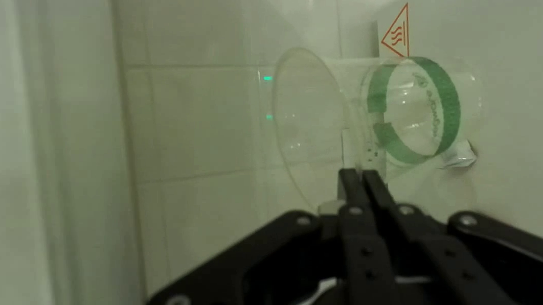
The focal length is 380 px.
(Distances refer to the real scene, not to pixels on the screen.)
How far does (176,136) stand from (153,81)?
0.057m

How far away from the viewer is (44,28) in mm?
73

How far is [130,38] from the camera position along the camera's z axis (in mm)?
362

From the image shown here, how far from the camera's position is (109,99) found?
8.0 centimetres

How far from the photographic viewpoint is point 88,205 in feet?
0.252

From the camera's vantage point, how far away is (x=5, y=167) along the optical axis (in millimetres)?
71

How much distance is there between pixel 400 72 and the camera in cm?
20.5

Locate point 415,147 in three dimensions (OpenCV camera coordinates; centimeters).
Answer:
(7.8, -0.3, 20.0)

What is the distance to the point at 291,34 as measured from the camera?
1.380 feet

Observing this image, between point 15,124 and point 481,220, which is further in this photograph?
point 481,220

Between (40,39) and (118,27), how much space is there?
319 mm

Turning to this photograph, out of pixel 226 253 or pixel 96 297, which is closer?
pixel 96 297

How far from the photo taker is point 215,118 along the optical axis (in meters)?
0.389

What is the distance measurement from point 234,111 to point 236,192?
85 millimetres

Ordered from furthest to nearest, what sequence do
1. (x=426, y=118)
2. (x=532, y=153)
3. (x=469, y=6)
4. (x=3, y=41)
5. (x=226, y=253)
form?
(x=469, y=6)
(x=532, y=153)
(x=426, y=118)
(x=226, y=253)
(x=3, y=41)

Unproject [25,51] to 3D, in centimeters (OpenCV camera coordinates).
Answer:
(-4.5, -1.8, 7.1)

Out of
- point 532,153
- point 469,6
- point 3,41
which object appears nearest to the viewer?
point 3,41

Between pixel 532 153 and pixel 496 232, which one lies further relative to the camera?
pixel 532 153

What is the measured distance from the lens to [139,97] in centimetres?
36.4

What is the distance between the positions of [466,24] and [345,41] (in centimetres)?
16.0

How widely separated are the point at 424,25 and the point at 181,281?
344 millimetres

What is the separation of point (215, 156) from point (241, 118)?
0.049 metres

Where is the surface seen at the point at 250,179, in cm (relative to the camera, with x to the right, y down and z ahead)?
(-2.2, 2.8, 40.3)
